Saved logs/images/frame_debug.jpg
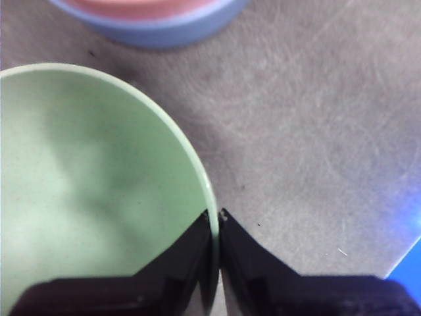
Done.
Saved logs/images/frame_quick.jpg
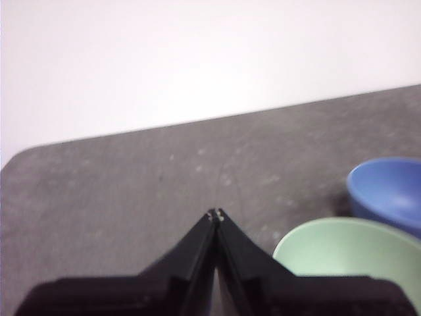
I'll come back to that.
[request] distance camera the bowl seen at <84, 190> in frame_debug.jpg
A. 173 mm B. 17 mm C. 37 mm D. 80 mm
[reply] A
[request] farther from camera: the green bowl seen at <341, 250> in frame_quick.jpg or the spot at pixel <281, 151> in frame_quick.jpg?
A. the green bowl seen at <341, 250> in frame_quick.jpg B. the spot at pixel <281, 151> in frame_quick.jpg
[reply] B
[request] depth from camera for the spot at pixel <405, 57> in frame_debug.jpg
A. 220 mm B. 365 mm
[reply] A
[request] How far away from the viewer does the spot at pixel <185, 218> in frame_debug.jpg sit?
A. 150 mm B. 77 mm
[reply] A
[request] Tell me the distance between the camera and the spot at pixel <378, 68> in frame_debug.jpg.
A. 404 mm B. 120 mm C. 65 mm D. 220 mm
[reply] D
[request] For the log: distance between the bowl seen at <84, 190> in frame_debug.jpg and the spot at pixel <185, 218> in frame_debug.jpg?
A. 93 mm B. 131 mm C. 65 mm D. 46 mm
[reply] C
